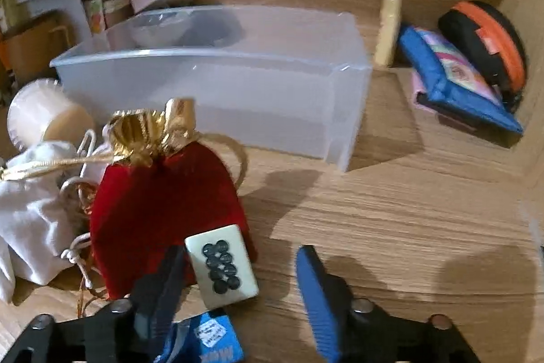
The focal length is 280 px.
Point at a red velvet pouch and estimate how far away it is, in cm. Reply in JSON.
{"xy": [163, 214], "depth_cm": 12.3}
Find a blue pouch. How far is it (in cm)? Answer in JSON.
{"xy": [455, 79], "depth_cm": 18.4}
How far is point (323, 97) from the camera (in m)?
0.150
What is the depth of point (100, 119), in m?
0.232
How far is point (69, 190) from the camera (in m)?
0.113
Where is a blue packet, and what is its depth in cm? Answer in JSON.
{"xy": [199, 353], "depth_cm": 10.1}
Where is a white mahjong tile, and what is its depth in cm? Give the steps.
Location: (222, 266)
Edge pixels: (195, 275), (249, 258)
Span in the image = sqrt((249 - 195)^2 + (275 - 258)^2) = 57 px
Real span: about 2.4 cm
Distance from the camera = focal length * real span / span in the image = 280 * 2.4 / 57 = 11.8 cm
